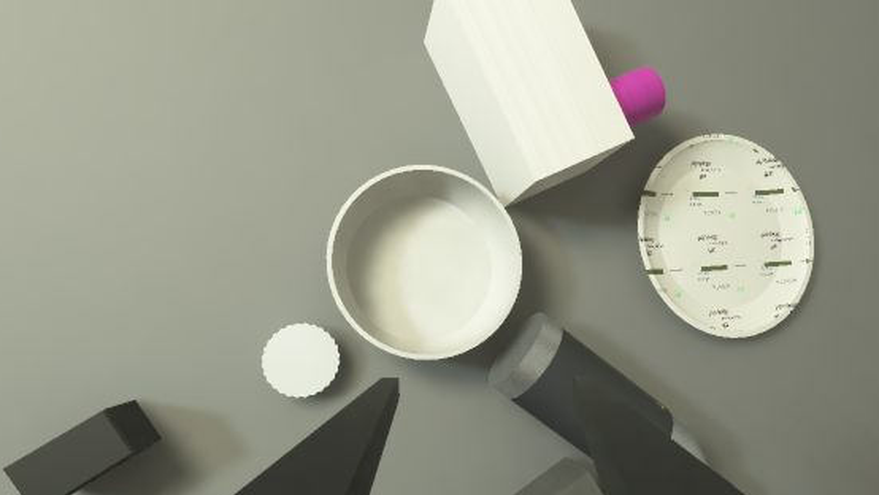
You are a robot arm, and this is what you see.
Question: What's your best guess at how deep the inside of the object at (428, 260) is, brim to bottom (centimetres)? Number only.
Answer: 3.4

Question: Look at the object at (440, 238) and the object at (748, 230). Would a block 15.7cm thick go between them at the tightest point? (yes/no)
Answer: no

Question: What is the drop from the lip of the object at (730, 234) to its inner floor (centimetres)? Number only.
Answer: 0.9

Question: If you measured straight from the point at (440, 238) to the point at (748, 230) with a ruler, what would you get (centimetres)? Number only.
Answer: 26.0

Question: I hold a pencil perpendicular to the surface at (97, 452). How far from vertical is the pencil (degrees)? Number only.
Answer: 0

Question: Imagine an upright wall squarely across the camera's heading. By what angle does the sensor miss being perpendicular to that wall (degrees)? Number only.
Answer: 13

